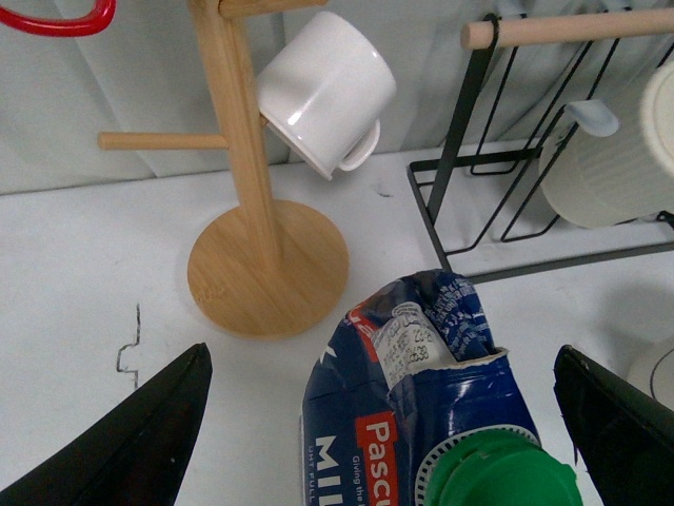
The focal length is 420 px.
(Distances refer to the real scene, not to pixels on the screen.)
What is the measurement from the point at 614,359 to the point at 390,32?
0.935ft

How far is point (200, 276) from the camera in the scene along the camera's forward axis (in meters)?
0.322

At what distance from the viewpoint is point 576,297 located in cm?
33.7

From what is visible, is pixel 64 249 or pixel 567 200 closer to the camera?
pixel 567 200

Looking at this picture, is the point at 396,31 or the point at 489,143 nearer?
the point at 396,31

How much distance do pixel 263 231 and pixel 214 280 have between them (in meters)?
0.069

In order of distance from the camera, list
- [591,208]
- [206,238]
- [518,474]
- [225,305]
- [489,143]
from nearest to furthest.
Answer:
[518,474] < [591,208] < [225,305] < [206,238] < [489,143]

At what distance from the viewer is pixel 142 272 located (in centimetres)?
33.8

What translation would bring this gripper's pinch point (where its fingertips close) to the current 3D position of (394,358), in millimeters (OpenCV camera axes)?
(5, 3, 2)

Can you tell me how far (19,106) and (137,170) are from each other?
99 mm

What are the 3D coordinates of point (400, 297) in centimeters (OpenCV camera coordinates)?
(1.7, 1.0, 11.5)

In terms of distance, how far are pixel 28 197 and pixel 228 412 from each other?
27.6cm

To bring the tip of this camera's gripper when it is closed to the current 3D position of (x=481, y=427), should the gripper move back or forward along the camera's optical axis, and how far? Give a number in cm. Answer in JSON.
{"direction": "back", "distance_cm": 2.1}

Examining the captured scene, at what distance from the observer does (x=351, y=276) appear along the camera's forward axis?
1.115 ft

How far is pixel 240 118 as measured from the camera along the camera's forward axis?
0.204m

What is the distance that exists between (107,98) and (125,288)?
0.141 meters

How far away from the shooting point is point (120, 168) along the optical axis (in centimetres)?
36.3

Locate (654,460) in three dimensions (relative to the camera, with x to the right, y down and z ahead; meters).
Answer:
(0.054, 0.034, 0.071)

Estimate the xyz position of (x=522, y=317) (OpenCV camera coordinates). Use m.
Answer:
(0.145, 0.045, 0.326)

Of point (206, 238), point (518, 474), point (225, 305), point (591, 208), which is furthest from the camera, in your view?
point (206, 238)

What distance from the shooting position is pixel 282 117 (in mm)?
217

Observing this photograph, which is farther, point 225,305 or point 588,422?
point 225,305

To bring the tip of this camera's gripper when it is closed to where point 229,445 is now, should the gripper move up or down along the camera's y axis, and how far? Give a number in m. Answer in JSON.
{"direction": "down", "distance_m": 0.099}

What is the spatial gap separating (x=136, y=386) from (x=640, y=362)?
351 mm

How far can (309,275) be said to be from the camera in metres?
0.325

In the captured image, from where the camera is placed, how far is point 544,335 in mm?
318

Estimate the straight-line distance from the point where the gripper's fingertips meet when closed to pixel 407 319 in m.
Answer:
0.011
